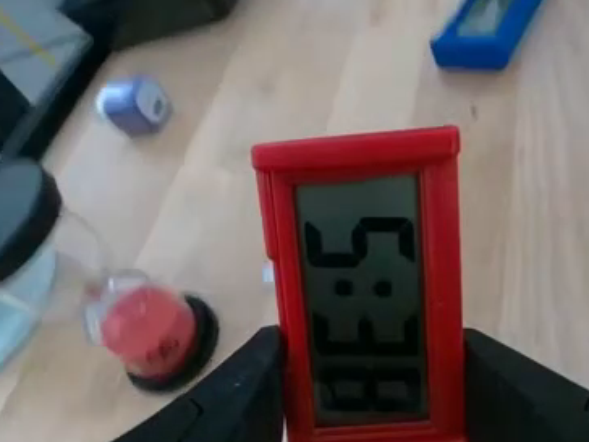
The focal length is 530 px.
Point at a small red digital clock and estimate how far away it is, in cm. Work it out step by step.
Pixel: (360, 295)
Edge pixels: (277, 306), (460, 295)
Span in the image = √((460 - 277)² + (306 - 295)²) = 183 px
Real span ≈ 3.1 cm
Distance = focal length · real span / span in the image = 530 · 3.1 / 183 = 9.0 cm
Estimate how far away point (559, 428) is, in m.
0.066
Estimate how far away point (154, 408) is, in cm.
21.7
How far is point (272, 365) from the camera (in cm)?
8.6
